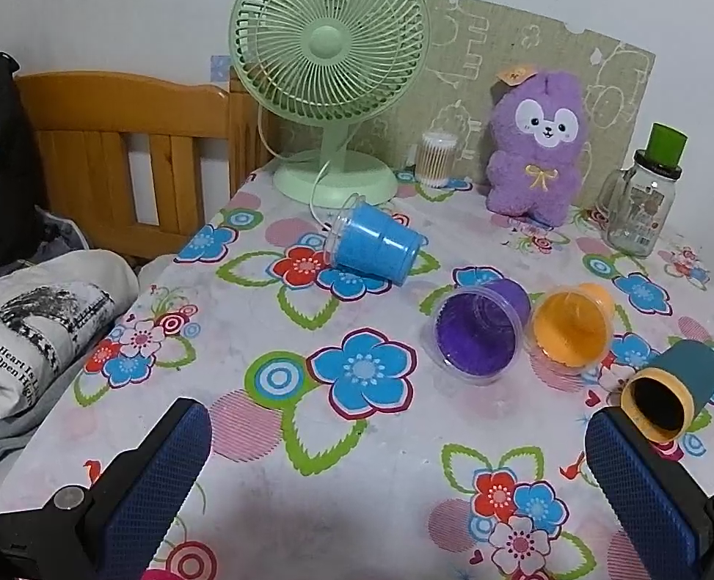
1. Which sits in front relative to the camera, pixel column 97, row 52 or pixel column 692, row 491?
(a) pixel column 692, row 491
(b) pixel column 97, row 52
a
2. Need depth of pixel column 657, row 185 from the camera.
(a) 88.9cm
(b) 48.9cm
b
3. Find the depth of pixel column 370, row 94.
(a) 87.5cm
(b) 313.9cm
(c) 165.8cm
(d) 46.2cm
d
